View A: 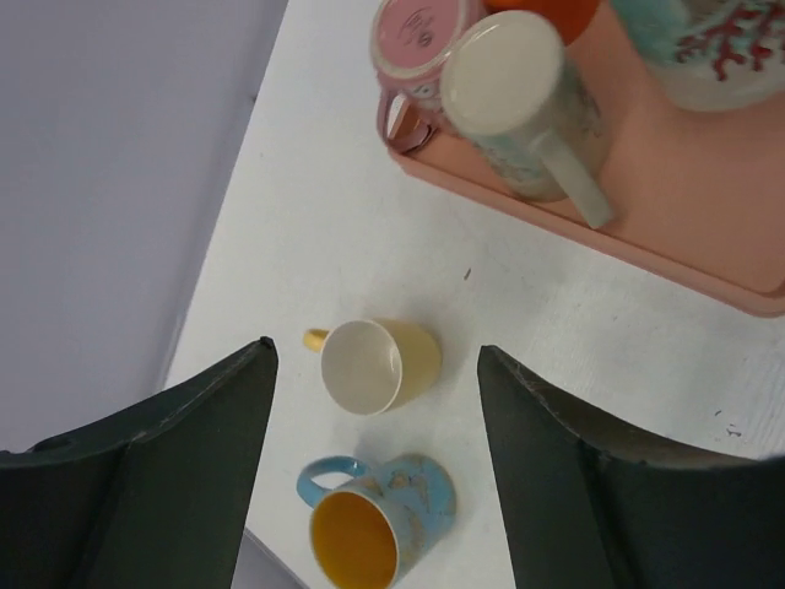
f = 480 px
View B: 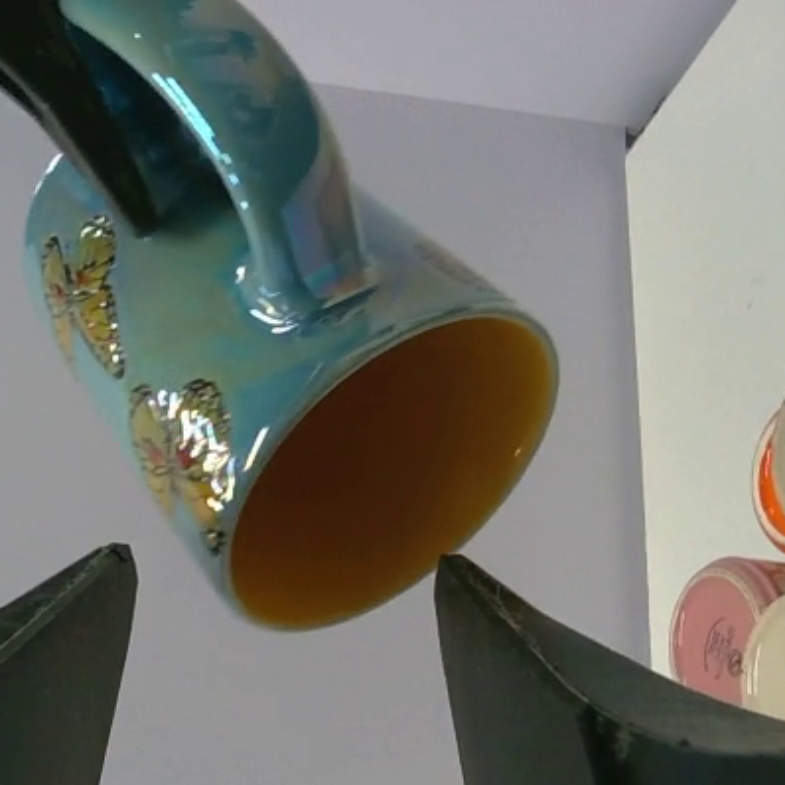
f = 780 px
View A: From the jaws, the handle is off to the right as seen in the photo.
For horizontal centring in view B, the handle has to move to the right.
